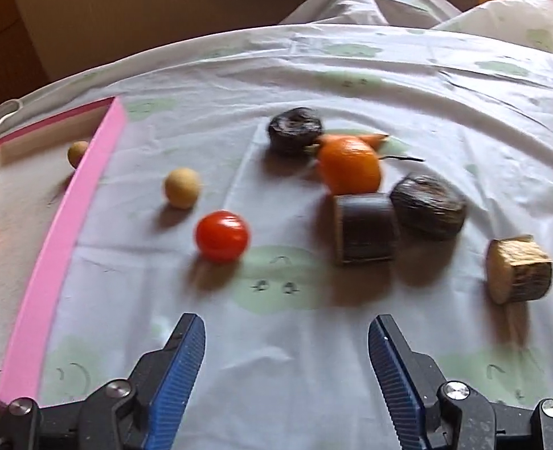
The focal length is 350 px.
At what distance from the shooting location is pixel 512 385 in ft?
0.391

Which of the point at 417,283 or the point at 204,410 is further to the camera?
the point at 417,283

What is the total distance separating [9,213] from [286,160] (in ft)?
0.865

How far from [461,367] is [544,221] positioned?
0.120 metres

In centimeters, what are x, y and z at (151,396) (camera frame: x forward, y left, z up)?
(7.3, 3.0, -4.1)

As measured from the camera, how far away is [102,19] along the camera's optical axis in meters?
1.187

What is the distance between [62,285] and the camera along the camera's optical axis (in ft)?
0.655

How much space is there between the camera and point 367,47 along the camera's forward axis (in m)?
0.371

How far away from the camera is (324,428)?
127 millimetres

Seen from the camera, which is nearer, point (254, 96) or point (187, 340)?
point (187, 340)

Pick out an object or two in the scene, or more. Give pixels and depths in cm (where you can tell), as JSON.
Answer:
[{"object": "red tomato", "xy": [221, 235], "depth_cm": 18.5}, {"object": "small tan fruit", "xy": [78, 153]}, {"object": "orange mandarin", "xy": [349, 164], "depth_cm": 19.1}, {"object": "pink-rimmed tray", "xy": [60, 263], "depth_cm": 19.7}, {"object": "tan round fruit", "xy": [181, 187], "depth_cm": 22.2}]

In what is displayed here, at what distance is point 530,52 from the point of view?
1.122 ft

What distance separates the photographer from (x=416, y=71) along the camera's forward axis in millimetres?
318

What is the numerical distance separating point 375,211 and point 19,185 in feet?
1.128

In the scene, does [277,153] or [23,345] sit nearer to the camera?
[23,345]

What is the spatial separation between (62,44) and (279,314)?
177.3 cm

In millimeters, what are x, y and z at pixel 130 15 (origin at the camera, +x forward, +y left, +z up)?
(1163, 607, 861)

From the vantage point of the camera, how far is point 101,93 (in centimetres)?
39.3
